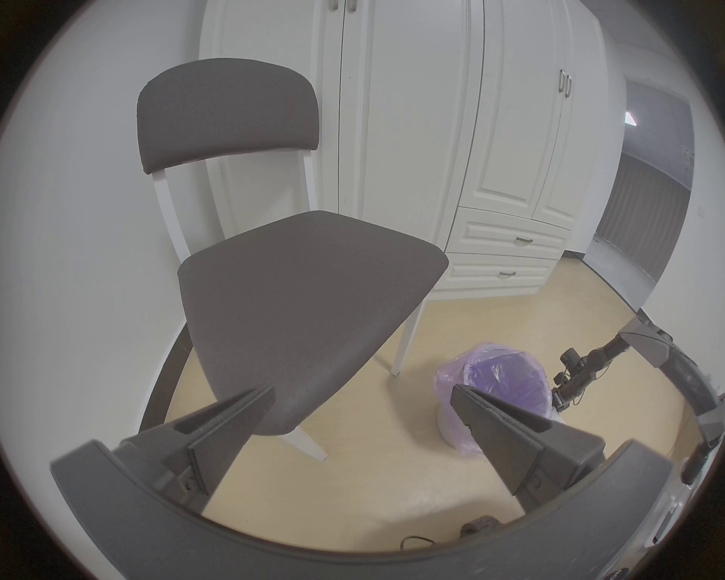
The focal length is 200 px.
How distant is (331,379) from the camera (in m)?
0.153

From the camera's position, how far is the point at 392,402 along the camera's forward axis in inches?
20.83

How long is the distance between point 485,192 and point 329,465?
957 mm

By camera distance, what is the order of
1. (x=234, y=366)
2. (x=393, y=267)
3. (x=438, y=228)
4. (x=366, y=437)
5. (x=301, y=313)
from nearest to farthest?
1. (x=234, y=366)
2. (x=301, y=313)
3. (x=393, y=267)
4. (x=366, y=437)
5. (x=438, y=228)

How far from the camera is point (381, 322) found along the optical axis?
0.659 ft

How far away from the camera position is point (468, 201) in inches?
23.10

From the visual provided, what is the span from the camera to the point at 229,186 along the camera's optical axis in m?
0.474

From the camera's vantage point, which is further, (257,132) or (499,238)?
(499,238)

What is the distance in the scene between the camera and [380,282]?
24.8 cm

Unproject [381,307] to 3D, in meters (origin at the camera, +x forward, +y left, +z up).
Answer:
(0.214, -0.021, -0.019)

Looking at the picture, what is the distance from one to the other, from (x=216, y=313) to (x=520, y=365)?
0.609 metres

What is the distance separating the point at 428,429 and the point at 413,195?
27.77 inches

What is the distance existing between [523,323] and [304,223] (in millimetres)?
1056

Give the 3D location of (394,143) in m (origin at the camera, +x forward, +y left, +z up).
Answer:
(0.464, -0.092, 0.412)

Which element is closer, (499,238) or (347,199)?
(347,199)

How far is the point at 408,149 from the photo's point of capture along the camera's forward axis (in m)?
0.477

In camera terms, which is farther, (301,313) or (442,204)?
(442,204)

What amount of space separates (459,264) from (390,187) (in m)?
0.434

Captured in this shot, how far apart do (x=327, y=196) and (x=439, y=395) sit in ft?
1.972

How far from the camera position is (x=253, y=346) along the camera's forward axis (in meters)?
0.164

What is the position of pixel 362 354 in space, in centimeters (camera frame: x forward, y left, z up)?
(17.7, -0.1, -6.0)

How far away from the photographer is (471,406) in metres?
0.071

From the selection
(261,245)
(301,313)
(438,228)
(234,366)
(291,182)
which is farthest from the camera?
(438,228)
